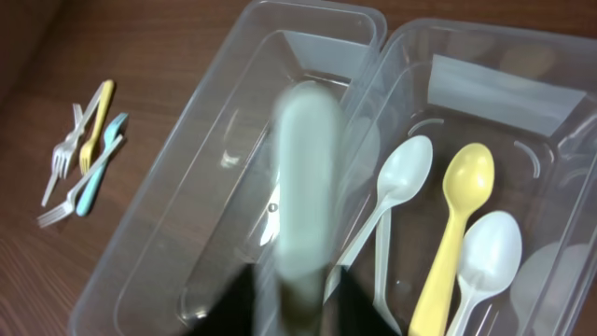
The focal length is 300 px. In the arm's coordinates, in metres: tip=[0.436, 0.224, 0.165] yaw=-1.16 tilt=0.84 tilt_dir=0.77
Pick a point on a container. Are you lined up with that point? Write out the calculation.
Container: at (463, 83)
Spot straight below the gripper: (372, 277)
Gap right in the picture ~ 0.081 m
Gap up in the picture ~ 0.131 m
Picture right, in the arm's axes = (cos(yaw), sin(yaw)) = (cos(-1.16), sin(-1.16)) = (0.399, -0.917)
Picture up, in the arm's axes = (-sin(yaw), cos(yaw)) = (0.917, 0.399)
Move = gap right * picture right + gap up * picture up = 0.081 * (0.399, -0.917) + 0.131 * (0.917, 0.399) = (0.152, -0.022) m
Target = tip + move = (0.436, 0.224) + (0.152, -0.022) = (0.588, 0.202) m
Distance to move = sqrt(0.152**2 + (-0.022)**2) = 0.154 m
Lined up (within 0.02 m)? 0.154 >= 0.02, so no
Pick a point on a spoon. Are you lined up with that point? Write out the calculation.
Spoon: at (492, 244)
Spot straight below the gripper: (372, 277)
Gap right in the picture ~ 0.086 m
Gap up in the picture ~ 0.022 m
Picture right, in the arm's axes = (cos(yaw), sin(yaw)) = (cos(-1.16), sin(-1.16)) = (0.399, -0.917)
Picture up, in the arm's axes = (-sin(yaw), cos(yaw)) = (0.917, 0.399)
Move = gap right * picture right + gap up * picture up = 0.086 * (0.399, -0.917) + 0.022 * (0.917, 0.399) = (0.054, -0.070) m
Target = tip + move = (0.436, 0.224) + (0.054, -0.070) = (0.490, 0.154) m
Distance to move = sqrt(0.054**2 + (-0.070)**2) = 0.088 m
Lined up (within 0.02 m)? 0.088 >= 0.02, so no
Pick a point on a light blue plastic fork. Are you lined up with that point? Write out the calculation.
Light blue plastic fork: at (113, 130)
Spot straight below the gripper: (372, 277)
Gap right in the picture ~ -0.356 m
Gap up in the picture ~ 0.197 m
Picture right, in the arm's axes = (cos(yaw), sin(yaw)) = (cos(-1.16), sin(-1.16)) = (0.399, -0.917)
Picture up, in the arm's axes = (-sin(yaw), cos(yaw)) = (0.917, 0.399)
Move = gap right * picture right + gap up * picture up = -0.356 * (0.399, -0.917) + 0.197 * (0.917, 0.399) = (0.039, 0.405) m
Target = tip + move = (0.436, 0.224) + (0.039, 0.405) = (0.475, 0.629) m
Distance to move = sqrt(0.039**2 + 0.405**2) = 0.407 m
Lined up (within 0.02 m)? 0.407 >= 0.02, so no
